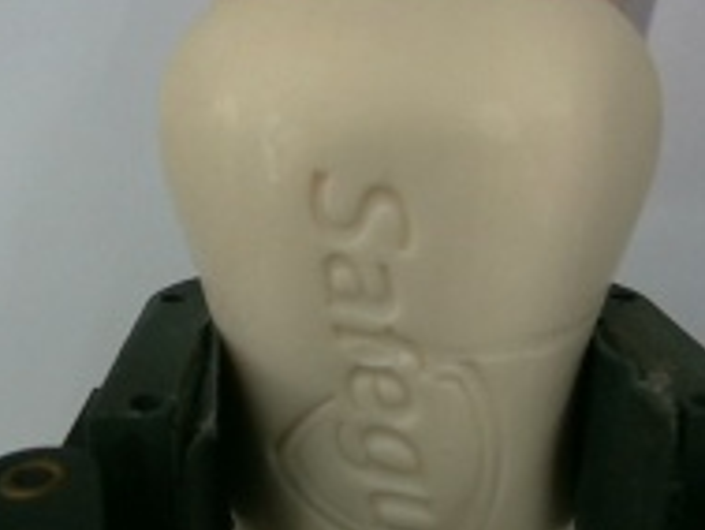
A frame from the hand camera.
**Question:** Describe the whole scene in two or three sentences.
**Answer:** A smooth, cream-coloured object with raised or engraved lettering beginning "Safegu" fills the middle of the view, with the text running sideways down it. Dark gripper jaws sit on either side of its narrower lower part. The background is a plain, pale grey surface.

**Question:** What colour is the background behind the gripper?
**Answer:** Pale grey

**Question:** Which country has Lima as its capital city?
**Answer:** Peru

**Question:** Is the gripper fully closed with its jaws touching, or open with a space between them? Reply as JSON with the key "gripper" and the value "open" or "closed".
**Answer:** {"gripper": "open"}

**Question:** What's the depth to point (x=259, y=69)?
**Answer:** roughly 7.1 cm

